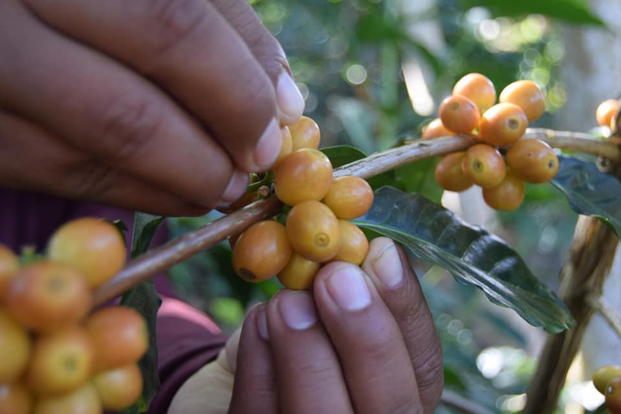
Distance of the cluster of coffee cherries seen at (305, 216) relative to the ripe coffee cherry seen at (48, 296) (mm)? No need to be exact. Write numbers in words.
Sixty-seven millimetres.
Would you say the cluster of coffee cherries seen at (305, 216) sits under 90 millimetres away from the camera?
No.
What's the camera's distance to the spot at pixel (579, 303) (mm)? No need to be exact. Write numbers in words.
Two hundred seventy-nine millimetres.
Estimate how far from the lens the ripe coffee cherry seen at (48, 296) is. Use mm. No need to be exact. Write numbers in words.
One hundred fifty-four millimetres.
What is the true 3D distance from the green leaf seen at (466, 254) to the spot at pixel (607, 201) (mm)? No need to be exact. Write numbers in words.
Fifty-four millimetres.
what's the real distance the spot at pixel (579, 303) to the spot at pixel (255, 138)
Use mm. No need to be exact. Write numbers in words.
One hundred forty-three millimetres.
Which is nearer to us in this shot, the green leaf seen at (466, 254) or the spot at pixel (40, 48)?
The spot at pixel (40, 48).
